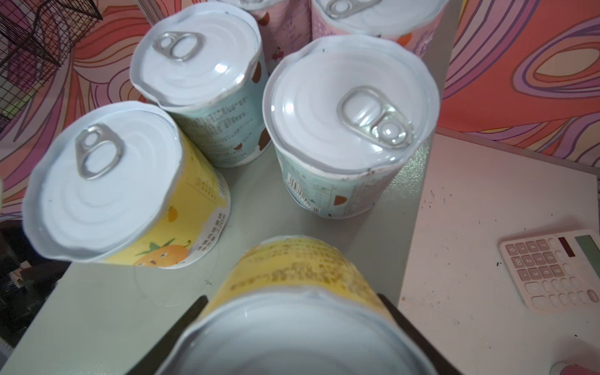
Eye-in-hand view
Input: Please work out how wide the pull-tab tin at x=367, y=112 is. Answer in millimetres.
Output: ~20mm.
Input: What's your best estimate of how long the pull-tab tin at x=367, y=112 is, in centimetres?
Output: ~3.3cm.
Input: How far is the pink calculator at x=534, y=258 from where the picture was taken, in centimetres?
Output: ~39.8cm.
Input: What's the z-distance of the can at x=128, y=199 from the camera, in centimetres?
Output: ~9.2cm.
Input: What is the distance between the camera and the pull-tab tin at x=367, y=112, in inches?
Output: ~3.6in.
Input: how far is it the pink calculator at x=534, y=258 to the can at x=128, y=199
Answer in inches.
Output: ~24.8in.
